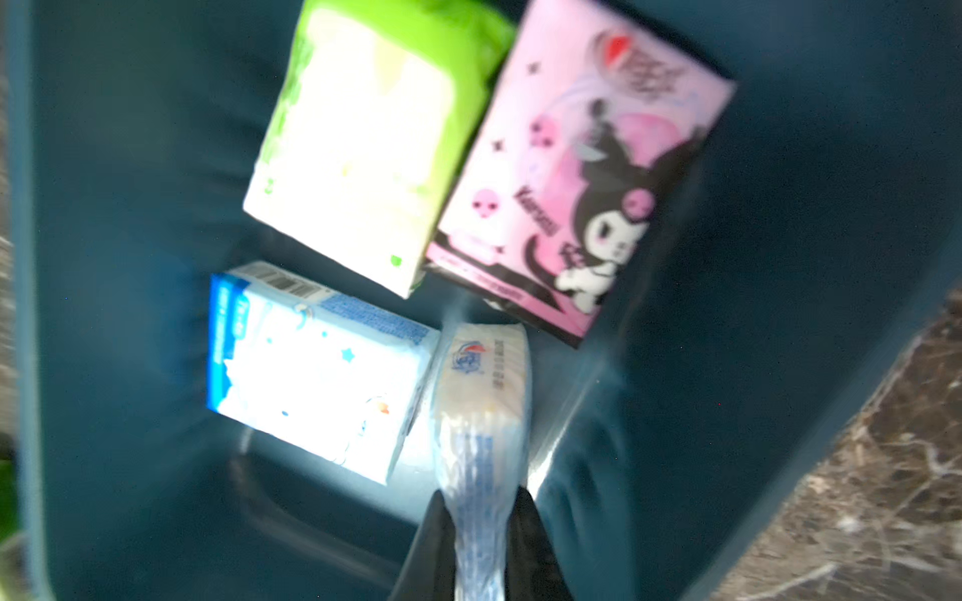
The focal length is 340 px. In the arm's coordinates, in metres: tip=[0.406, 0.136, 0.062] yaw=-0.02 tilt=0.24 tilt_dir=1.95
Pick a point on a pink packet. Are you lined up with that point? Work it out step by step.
Pink packet: at (606, 107)
Where the gripper would land: (478, 499)
Gap right in the picture ≈ 0.029 m
Gap up in the picture ≈ 0.095 m
Picture right, in the arm's axes = (cos(yaw), sin(yaw)) = (cos(-0.02), sin(-0.02)) = (1.000, -0.020)
Picture up, in the arm's axes = (-sin(yaw), cos(yaw)) = (0.020, 1.000)
Move = gap right · picture right + gap up · picture up = 0.029 · (1.000, -0.020) + 0.095 · (0.020, 1.000) = (0.031, 0.094) m
Goal = tip + move = (0.406, 0.136) + (0.031, 0.094) = (0.437, 0.230) m
Length of the move = √(0.031² + 0.094²) = 0.099 m
Lined up (within 0.02 m)? 0.099 ≥ 0.02, so no
